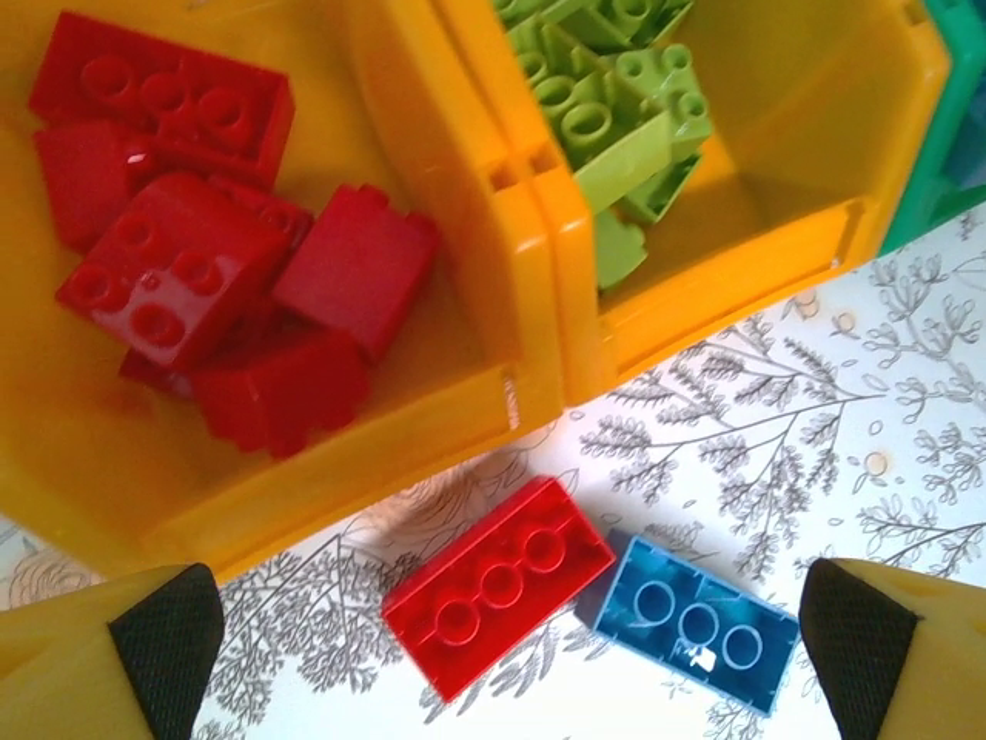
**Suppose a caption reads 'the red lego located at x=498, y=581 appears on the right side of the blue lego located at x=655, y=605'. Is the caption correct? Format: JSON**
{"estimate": "no"}

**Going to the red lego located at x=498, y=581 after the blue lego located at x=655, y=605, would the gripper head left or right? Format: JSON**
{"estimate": "left"}

